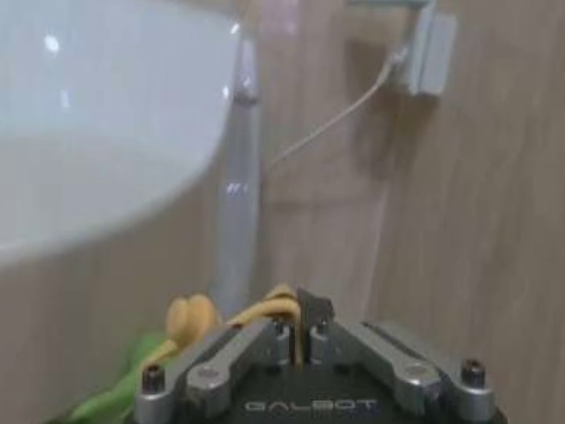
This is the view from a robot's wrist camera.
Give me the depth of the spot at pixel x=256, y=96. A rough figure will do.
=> Around 599mm.
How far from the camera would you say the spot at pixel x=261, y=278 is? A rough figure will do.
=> Maybe 811mm.
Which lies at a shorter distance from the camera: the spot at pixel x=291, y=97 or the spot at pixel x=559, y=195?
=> That's the spot at pixel x=559, y=195.
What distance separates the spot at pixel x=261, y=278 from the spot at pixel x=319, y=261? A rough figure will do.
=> About 99mm apart.
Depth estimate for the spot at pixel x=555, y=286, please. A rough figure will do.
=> Its depth is about 348mm.
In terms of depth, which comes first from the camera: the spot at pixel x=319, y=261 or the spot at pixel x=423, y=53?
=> The spot at pixel x=423, y=53 is the nearer one.
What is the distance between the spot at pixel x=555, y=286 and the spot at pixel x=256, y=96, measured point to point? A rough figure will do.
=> Just about 373mm.
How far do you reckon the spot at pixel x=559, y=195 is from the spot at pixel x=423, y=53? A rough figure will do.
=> Roughly 346mm in a straight line.
